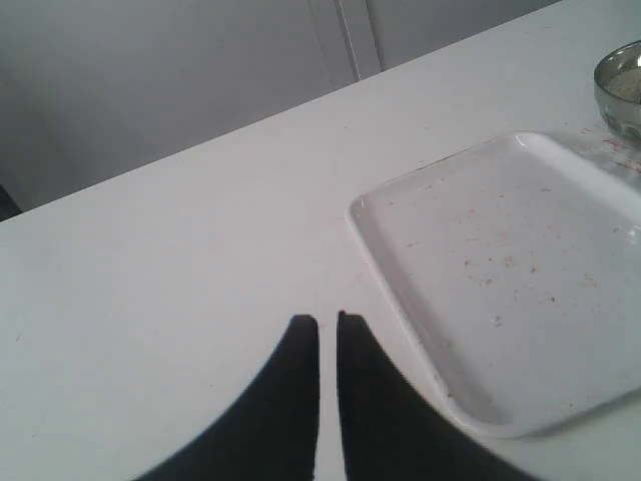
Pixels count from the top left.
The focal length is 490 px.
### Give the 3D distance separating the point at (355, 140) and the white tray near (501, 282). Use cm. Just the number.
28

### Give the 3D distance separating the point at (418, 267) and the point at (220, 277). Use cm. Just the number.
19

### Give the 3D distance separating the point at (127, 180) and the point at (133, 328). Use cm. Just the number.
29

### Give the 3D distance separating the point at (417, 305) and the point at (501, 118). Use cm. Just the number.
26

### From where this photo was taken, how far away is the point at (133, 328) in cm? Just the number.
47

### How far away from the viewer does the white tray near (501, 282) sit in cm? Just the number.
40

